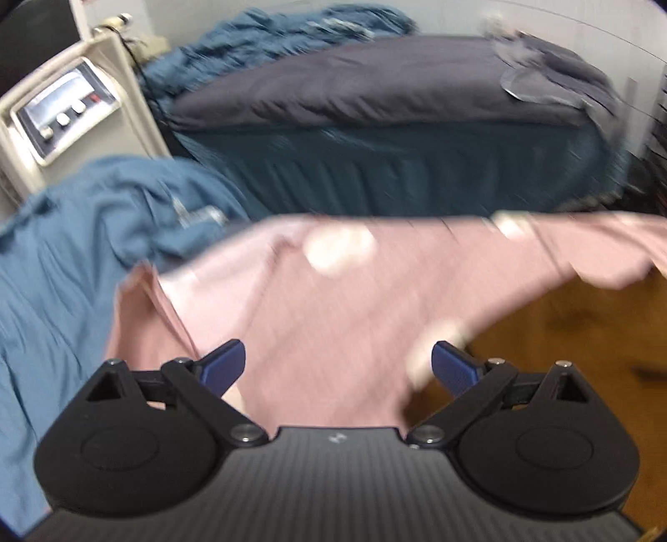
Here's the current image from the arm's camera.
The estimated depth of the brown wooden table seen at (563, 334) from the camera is 8.1 in.
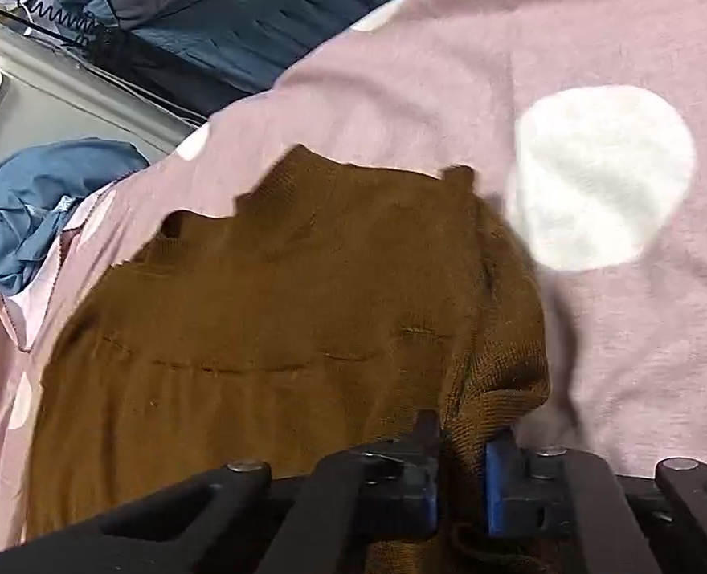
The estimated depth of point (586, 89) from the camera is 7.8 in.
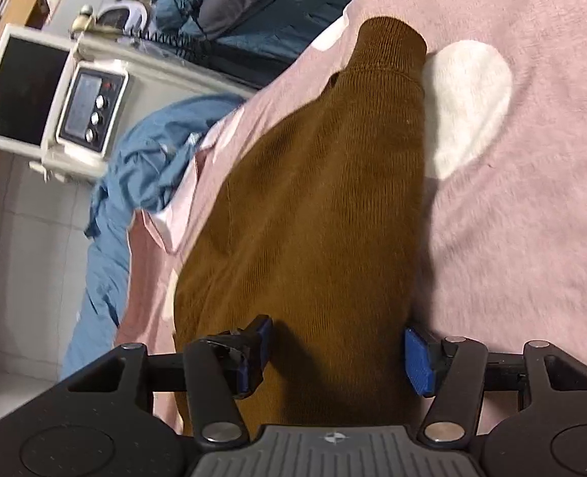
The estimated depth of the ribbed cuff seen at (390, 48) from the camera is 5.9 in.
